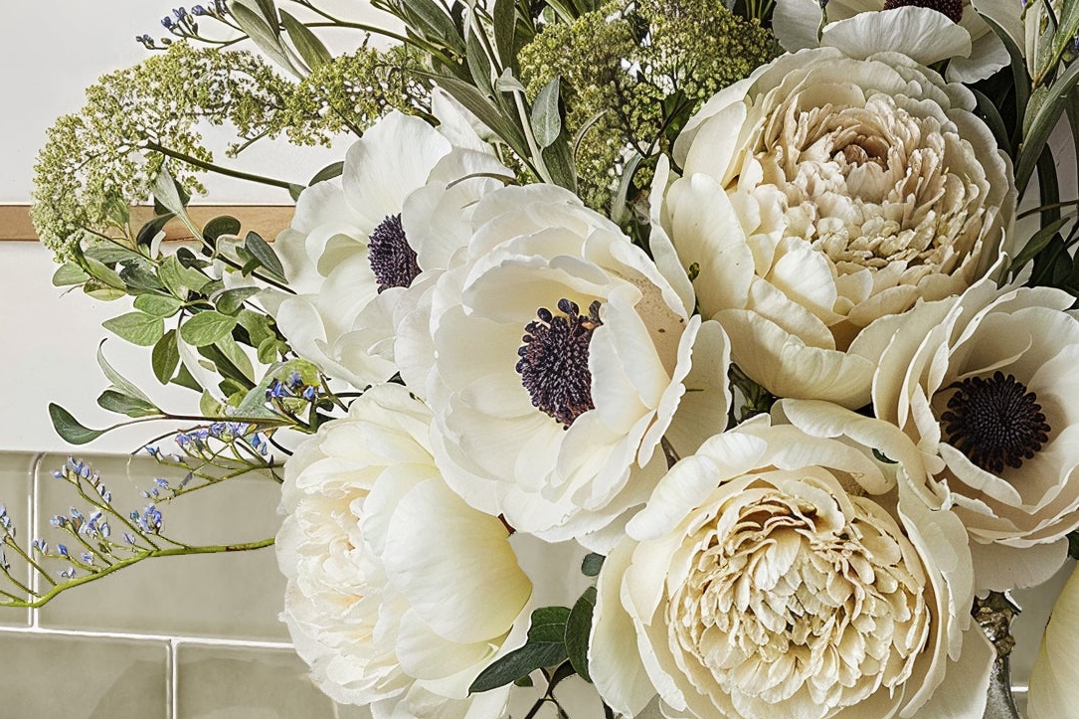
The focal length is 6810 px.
spatial distance the white peony at (800, 604) to the spot at (9, 623): 0.68 m
the white peony at (800, 604) depth: 1.89 m
dist the spot at (823, 124) to the spot at (690, 313): 0.06 m
range to the spot at (823, 124): 1.91 m
more distant: the spot at (9, 623) or the spot at (413, 509): The spot at (9, 623)
the spot at (690, 313) z-depth: 1.91 m
